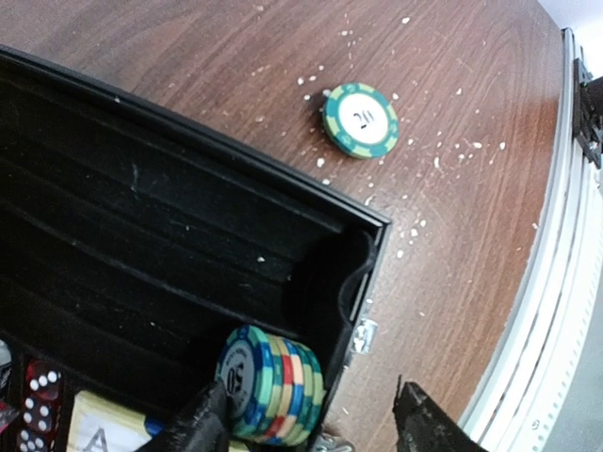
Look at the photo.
the chip near <359, 117> side relative to gripper (left/right): right
side shift to align with the black case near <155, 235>: 0.06 metres left
Fingers up or down in cam image for the black case: up
TCP to the chip near <359, 117> along tool axis: 0.09 metres
Hand cam up/down from the tool axis for the chip near <359, 117>: up
